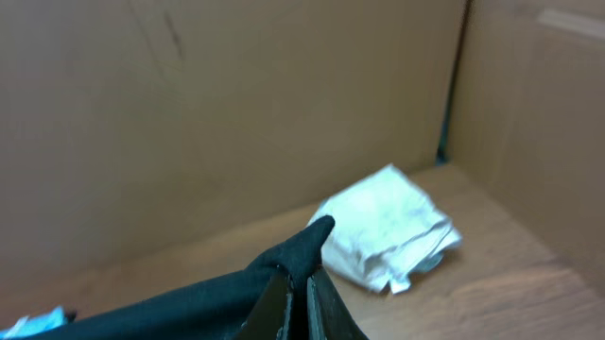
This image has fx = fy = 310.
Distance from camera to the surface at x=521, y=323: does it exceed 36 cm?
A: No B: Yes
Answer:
B: Yes
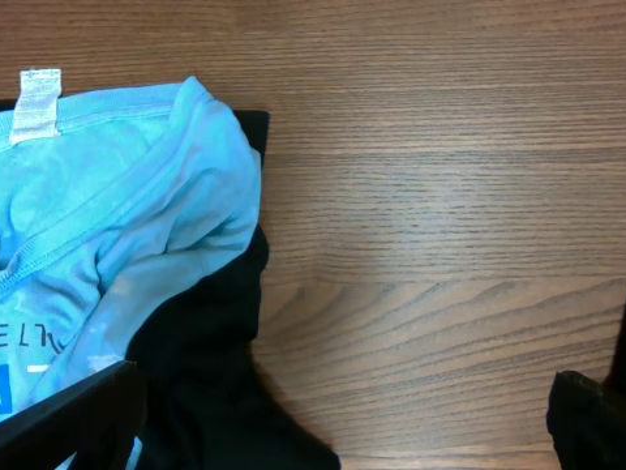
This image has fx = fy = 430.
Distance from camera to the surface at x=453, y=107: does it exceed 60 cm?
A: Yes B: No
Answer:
B: No
